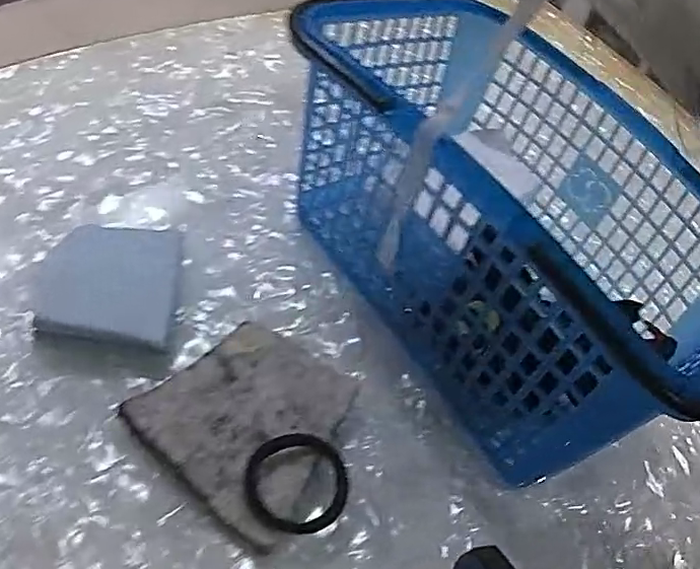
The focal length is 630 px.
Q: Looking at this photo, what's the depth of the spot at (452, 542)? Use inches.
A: approx. 10.7 inches
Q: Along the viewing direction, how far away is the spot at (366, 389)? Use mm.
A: approx. 312 millimetres
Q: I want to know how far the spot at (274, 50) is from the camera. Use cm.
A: approx. 51.2 centimetres
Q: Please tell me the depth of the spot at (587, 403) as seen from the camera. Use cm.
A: approx. 23.1 centimetres
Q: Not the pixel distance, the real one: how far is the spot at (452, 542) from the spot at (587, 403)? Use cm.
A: approx. 9.4 centimetres
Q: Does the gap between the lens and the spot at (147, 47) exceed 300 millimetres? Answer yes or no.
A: yes
